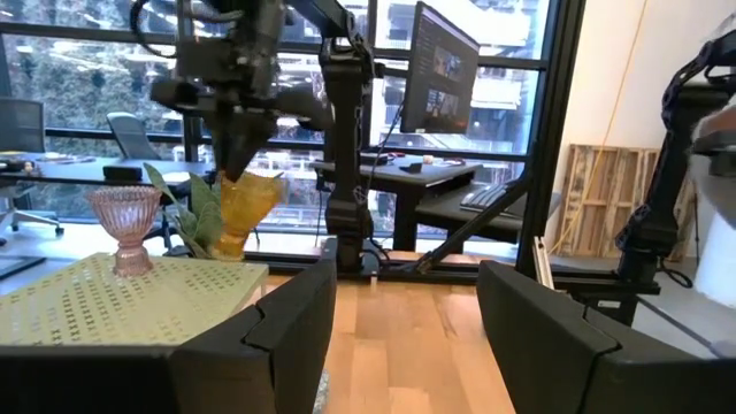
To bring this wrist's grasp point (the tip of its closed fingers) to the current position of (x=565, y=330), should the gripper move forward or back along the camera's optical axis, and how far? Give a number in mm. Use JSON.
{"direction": "back", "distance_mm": 44}

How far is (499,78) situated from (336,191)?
116.55 inches

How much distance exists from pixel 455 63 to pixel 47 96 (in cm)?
349.5

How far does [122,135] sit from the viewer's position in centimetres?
253.7

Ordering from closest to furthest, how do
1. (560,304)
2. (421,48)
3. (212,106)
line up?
(560,304) < (212,106) < (421,48)

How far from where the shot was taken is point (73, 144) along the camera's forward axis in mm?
3159

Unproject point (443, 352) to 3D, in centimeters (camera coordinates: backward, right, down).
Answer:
(-53.0, 10.2, 20.2)

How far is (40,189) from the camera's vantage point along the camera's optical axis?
10.369 feet

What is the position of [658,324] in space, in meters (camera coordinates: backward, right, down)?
(-2.392, 1.863, 0.742)

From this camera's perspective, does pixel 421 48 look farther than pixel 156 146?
No

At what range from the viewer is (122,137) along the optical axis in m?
2.529

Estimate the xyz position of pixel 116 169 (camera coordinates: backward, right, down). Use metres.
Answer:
(-1.859, -1.284, -0.207)

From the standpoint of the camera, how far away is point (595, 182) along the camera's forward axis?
3157 mm

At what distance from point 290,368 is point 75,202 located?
404.9cm

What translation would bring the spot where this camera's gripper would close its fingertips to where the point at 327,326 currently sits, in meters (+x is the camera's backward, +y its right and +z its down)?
(0.016, -0.021, 0.010)

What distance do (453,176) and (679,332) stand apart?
2135 mm

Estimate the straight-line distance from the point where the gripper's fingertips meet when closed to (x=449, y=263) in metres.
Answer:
0.714

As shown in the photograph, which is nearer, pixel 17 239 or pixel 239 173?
pixel 239 173

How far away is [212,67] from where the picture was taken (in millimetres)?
353

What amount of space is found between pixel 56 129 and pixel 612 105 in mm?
4600

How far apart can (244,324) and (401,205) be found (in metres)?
1.083

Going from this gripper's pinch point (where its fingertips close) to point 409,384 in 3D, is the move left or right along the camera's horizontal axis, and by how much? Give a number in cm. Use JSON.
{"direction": "right", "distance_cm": 3.8}

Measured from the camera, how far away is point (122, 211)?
37.6 centimetres

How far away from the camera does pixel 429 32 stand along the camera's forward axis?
43.33 inches

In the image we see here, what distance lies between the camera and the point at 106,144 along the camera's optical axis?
3.168 metres

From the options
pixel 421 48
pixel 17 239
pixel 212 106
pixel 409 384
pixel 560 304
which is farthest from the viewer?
pixel 17 239

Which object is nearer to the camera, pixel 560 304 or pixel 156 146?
pixel 560 304
